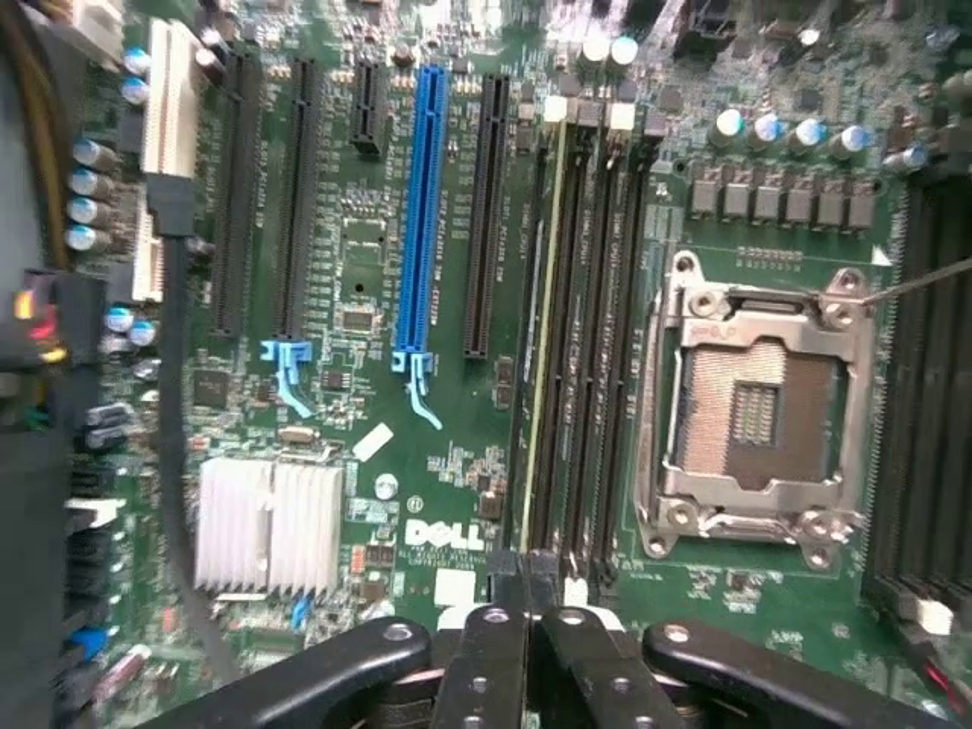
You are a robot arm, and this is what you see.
- the silver heatsink span across: 1.8 inches
- the CPU socket range from camera: 7.8 inches
